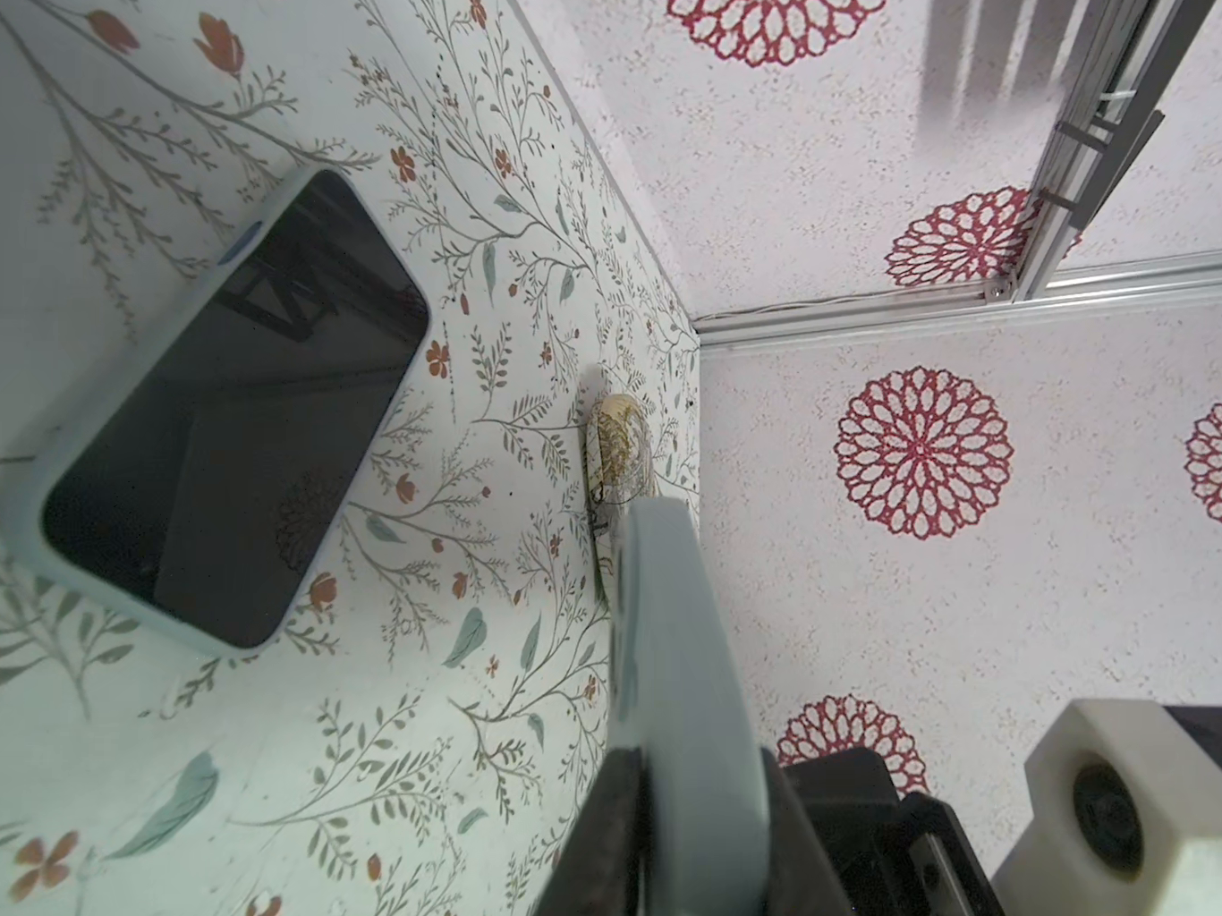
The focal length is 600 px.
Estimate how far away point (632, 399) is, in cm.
42.3
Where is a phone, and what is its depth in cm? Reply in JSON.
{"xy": [176, 500], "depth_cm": 15.4}
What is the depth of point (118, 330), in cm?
15.2
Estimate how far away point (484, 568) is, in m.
0.292
